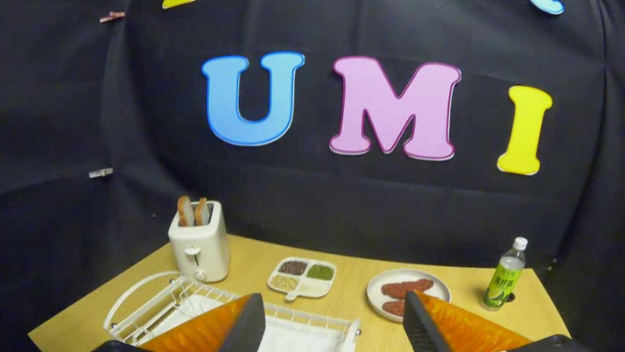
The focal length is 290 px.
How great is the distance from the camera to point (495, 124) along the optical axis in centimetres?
69.3

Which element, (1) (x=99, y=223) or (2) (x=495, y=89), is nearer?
(2) (x=495, y=89)

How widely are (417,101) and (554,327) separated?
0.765 meters

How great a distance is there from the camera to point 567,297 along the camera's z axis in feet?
2.143

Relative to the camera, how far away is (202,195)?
93.3cm

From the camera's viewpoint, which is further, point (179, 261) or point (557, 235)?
point (557, 235)

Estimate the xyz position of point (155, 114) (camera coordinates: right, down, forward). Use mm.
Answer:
(-557, -249, 883)

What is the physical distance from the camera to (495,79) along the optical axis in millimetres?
657

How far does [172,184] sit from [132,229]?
306 mm

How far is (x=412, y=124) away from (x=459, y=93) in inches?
6.90

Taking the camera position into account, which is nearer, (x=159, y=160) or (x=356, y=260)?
(x=356, y=260)

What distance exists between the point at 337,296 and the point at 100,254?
92.2cm

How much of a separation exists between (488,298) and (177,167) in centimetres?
103.1

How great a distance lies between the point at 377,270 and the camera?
711 millimetres

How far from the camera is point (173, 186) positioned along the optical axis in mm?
974

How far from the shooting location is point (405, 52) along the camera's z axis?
69.2 centimetres

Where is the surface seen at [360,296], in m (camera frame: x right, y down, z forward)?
(0.107, 0.323, 0.611)

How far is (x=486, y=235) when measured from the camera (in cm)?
77.8

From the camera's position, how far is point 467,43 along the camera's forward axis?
0.647m

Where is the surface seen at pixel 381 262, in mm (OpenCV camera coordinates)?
(189, 277, 753)

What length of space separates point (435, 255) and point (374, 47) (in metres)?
0.743
